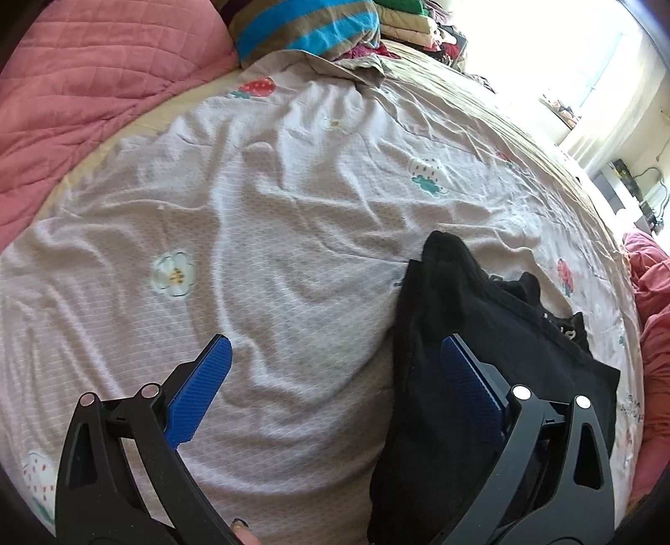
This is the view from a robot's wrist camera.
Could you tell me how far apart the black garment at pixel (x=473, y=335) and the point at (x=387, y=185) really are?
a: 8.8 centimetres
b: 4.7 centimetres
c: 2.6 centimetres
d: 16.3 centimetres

d: 16.3 centimetres

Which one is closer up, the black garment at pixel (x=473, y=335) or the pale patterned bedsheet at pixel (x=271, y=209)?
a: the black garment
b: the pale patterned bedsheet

a: the black garment

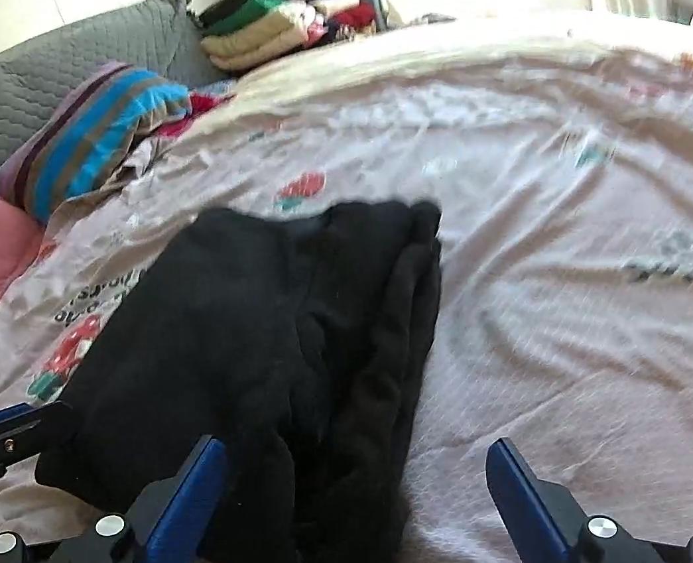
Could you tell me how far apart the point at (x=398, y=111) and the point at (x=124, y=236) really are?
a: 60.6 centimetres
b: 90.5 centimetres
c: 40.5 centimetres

c: 40.5 centimetres

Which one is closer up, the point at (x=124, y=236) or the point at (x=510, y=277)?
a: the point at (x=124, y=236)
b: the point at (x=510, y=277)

b: the point at (x=510, y=277)

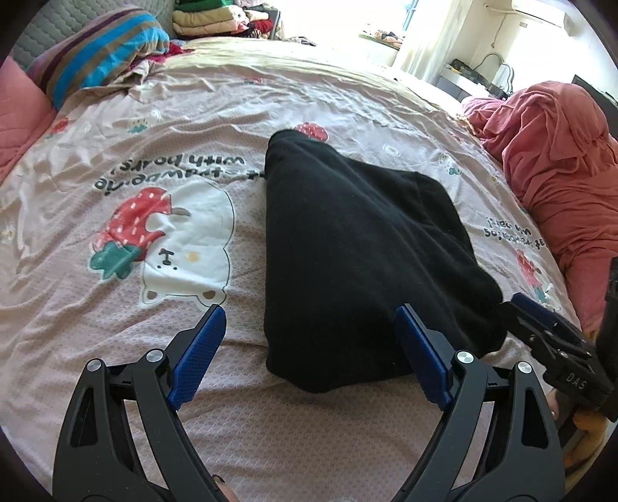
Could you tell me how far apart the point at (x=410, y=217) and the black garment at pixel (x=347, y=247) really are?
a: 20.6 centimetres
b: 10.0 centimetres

b: 10.0 centimetres

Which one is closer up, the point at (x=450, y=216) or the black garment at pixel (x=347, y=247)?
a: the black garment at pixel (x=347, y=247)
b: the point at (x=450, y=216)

a: the black garment at pixel (x=347, y=247)

